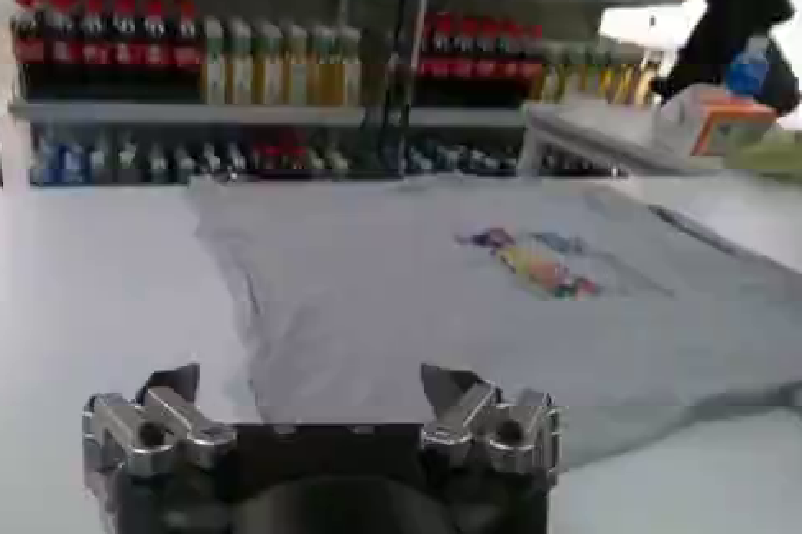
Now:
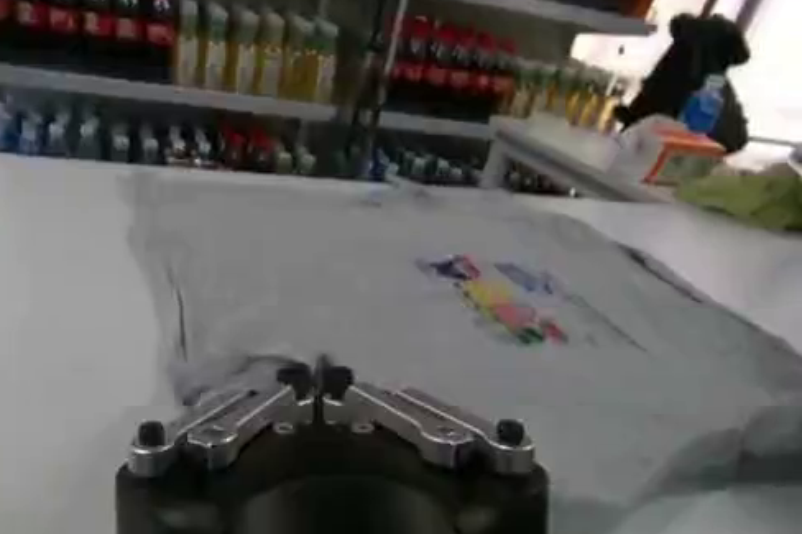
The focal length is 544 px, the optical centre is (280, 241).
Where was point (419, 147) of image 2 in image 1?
[452, 141]
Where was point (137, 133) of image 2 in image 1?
[173, 155]
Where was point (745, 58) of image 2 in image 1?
[789, 14]
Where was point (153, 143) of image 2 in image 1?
[189, 163]
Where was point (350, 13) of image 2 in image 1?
[371, 17]
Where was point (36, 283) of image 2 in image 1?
[112, 303]
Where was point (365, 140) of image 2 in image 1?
[397, 139]
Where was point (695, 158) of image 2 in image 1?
[744, 124]
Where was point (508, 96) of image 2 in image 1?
[538, 81]
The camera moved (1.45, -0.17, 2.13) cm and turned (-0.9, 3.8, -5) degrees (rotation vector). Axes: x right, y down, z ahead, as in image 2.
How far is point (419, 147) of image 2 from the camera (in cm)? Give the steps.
In image 1: (452, 141)
Lens distortion: small
Corrected for the turn = (452, 141) rotated by (0.9, -3.8, 5) degrees = (422, 148)
Disparity in x = 422 - 419 = 3 px, too small to triangulate
Depth by eye: about 175.1 cm
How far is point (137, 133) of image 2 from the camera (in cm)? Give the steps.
In image 1: (173, 155)
Lens distortion: small
Corrected for the turn = (173, 155) rotated by (0.9, -3.8, 5) degrees = (143, 134)
Disparity in x = 143 - 137 = 6 px, too small to triangulate
Depth by eye: about 146.8 cm
